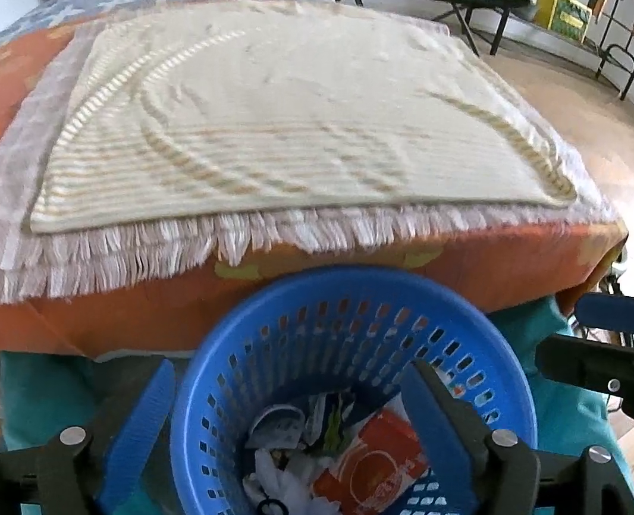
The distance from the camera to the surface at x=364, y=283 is 26.8 cm.
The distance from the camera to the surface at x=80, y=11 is 62.1 cm.
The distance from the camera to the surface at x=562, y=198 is 29.5 cm.
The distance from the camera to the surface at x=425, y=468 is 30.3 cm.
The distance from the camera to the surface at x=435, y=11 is 161.0 cm.
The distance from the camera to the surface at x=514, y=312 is 39.7 cm.
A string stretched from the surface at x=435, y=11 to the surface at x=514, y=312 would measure 190.9 cm.
